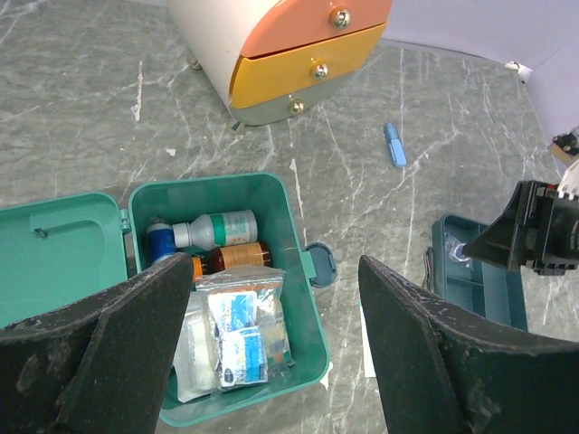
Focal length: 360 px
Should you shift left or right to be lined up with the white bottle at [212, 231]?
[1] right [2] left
[2]
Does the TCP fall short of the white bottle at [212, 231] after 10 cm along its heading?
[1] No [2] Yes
[2]
